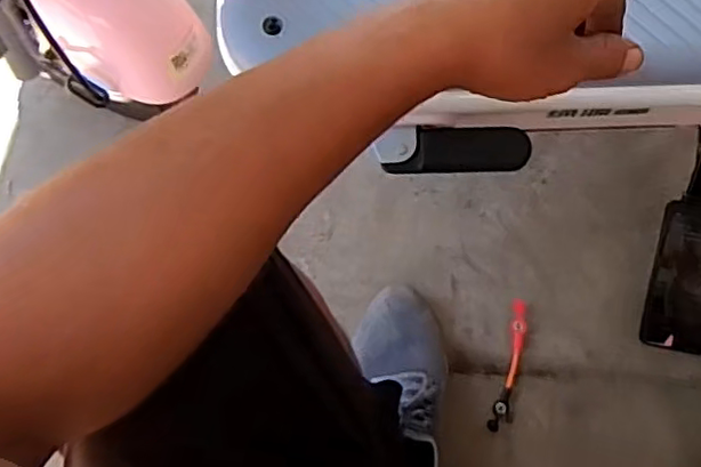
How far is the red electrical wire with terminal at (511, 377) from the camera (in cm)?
76.4
